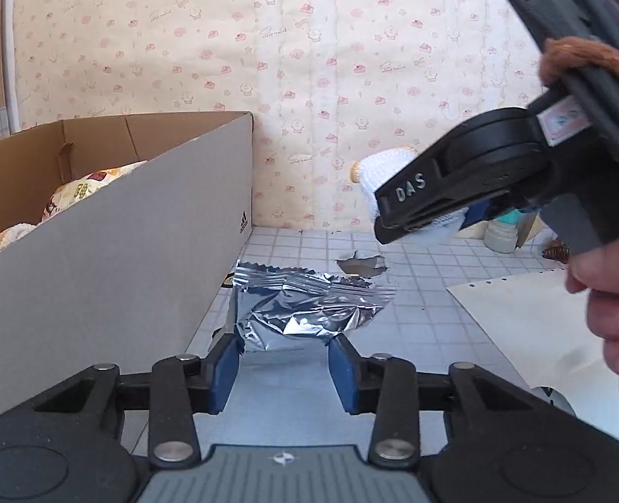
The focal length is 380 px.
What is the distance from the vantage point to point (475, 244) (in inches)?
14.52

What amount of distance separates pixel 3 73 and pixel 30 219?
0.193 metres

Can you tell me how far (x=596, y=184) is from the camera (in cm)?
9.7

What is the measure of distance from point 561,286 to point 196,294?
31.3 cm

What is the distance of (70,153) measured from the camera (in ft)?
1.124

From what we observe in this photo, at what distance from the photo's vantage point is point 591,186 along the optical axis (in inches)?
3.93

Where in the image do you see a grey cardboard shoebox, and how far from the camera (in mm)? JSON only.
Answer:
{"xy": [97, 272], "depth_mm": 119}

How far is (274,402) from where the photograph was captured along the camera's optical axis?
0.616 ft

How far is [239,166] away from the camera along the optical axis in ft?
0.959

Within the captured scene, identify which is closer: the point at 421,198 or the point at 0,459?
the point at 0,459

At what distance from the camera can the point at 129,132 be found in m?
0.326

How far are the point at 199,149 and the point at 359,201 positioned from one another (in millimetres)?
199

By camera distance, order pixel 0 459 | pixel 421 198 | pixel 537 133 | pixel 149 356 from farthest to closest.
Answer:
pixel 149 356 → pixel 421 198 → pixel 537 133 → pixel 0 459

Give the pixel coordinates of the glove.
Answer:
(382, 177)

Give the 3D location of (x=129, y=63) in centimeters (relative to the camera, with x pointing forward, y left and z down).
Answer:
(29.9, 17.0, -18.2)

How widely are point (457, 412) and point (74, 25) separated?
43.2 cm

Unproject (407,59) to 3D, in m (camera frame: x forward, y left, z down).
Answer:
(0.294, -0.089, -0.170)

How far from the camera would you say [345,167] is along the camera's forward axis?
0.349 m

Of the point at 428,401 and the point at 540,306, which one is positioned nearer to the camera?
the point at 428,401

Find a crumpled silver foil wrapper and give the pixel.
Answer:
[304, 308]
